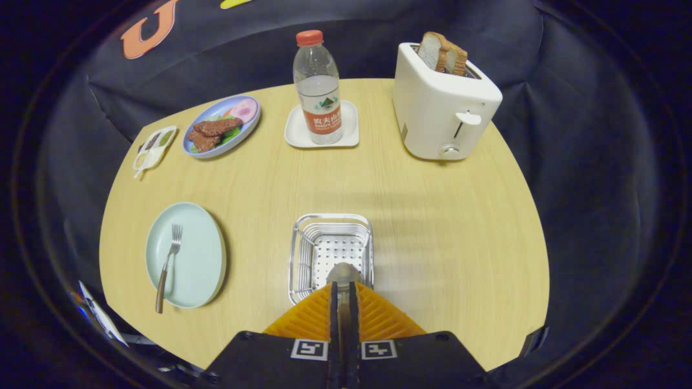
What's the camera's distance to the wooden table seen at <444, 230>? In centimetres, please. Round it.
Close to 28 centimetres.

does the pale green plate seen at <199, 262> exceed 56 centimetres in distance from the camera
No

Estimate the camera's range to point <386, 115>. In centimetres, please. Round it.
39 centimetres or so.

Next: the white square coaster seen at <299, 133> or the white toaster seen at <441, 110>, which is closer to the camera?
The white toaster.

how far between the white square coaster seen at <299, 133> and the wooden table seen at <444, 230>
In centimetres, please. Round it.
approx 32 centimetres

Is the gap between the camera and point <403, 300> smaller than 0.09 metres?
No

